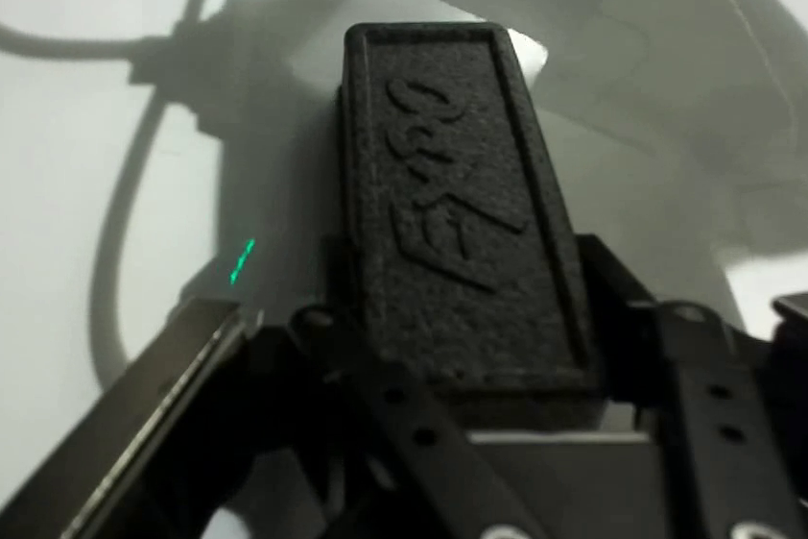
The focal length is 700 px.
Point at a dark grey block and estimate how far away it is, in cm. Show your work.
Position in the image: (457, 141)
Opposite edges: (352, 242), (562, 200)
Size in the image = √((562 - 352)² + (242 - 200)²) = 214 px
Physical size ≈ 4.9 cm
Depth = focal length × physical size / size in the image = 700 × 4.9 / 214 = 16.0 cm
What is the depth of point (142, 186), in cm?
18.7
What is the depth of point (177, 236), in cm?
17.9
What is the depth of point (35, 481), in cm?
8.5
